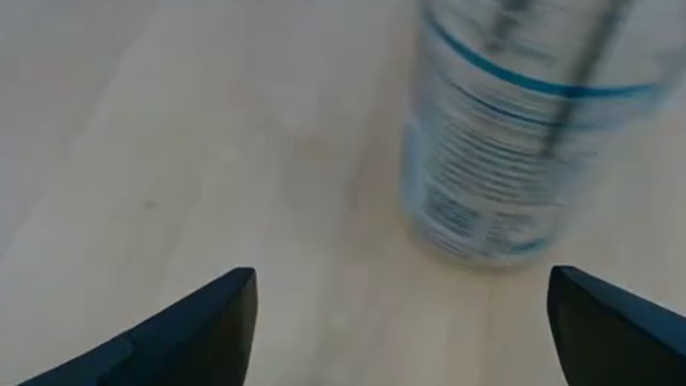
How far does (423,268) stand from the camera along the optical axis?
0.499 ft

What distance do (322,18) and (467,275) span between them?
11.7 centimetres

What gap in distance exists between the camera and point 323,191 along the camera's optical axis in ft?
0.54

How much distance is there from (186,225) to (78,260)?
32 mm

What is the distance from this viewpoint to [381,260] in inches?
6.03

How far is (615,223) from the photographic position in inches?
6.28

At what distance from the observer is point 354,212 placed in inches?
6.37

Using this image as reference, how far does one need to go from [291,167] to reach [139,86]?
0.218 feet

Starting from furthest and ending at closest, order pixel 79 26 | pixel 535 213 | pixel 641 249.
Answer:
pixel 79 26 → pixel 641 249 → pixel 535 213

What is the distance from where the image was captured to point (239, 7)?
210 millimetres

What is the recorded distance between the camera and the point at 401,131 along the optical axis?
0.584ft

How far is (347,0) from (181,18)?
67mm

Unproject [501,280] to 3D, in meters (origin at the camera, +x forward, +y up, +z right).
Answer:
(0.150, -0.025, 0.046)

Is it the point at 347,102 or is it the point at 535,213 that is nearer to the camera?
the point at 535,213

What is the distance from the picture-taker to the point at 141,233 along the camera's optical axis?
158 mm

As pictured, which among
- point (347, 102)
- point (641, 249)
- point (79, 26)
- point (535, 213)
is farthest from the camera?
point (79, 26)

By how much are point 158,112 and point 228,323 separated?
0.378 feet

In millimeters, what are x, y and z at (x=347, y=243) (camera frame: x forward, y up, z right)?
(156, -15, 1)

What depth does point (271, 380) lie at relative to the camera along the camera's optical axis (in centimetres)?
13.6

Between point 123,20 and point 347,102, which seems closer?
point 347,102

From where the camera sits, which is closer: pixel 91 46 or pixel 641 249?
pixel 641 249

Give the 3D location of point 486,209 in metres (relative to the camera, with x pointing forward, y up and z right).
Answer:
(0.132, -0.004, 0.036)

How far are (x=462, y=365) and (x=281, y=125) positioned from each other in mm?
96
